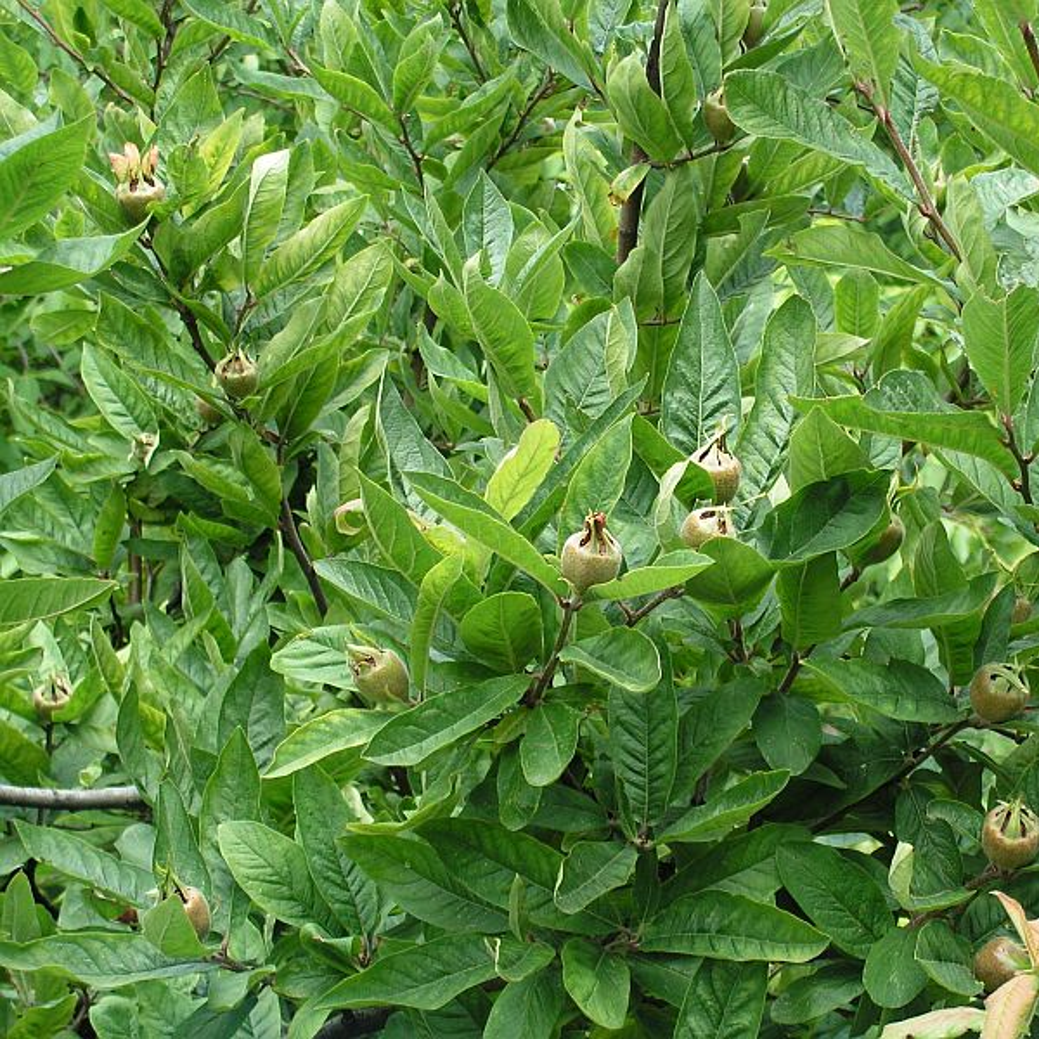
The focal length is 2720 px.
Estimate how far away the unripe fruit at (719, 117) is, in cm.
190.0
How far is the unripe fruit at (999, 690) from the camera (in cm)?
145.0
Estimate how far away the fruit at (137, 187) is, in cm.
163.0
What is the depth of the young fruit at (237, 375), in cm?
160.0
